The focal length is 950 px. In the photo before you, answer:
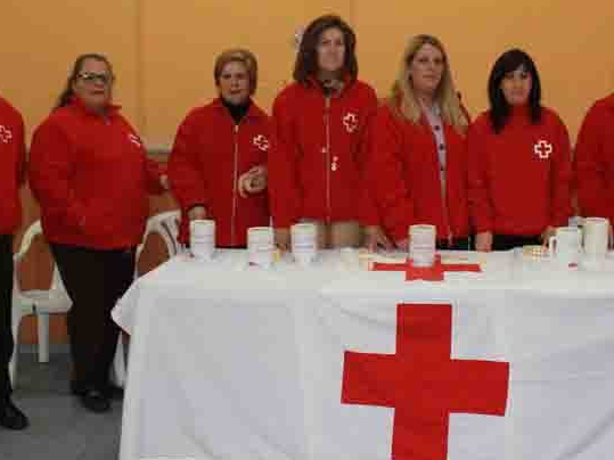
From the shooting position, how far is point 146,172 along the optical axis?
3316mm

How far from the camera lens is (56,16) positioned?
530 cm

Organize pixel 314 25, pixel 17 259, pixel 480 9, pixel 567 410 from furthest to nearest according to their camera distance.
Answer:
pixel 480 9 > pixel 17 259 > pixel 314 25 > pixel 567 410

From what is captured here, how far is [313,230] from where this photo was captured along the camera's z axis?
281cm

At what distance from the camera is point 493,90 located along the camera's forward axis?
3050 millimetres

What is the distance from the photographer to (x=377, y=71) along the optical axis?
529cm

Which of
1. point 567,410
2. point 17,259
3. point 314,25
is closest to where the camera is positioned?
point 567,410

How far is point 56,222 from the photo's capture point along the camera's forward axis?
3.21 meters

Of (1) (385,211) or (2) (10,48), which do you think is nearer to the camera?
(1) (385,211)

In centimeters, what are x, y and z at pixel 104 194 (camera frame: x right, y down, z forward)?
(-66, -12, 317)

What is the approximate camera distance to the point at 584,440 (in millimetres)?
2557

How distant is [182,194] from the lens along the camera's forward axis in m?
3.34

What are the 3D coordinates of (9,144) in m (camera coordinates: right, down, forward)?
(-0.92, -0.27, 3.07)

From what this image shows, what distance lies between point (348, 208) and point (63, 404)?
1.22 metres

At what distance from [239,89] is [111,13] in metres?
2.26

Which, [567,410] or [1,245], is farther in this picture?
[1,245]

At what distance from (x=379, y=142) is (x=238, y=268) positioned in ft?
2.02

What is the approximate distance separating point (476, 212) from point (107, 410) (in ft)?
4.64

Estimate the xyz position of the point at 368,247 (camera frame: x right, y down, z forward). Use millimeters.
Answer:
(201, 58, 3105)

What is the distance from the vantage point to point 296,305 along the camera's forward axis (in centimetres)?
256

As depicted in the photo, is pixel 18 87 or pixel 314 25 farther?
pixel 18 87

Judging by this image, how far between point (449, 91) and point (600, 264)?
0.77m

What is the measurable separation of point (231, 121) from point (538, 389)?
1.44 meters
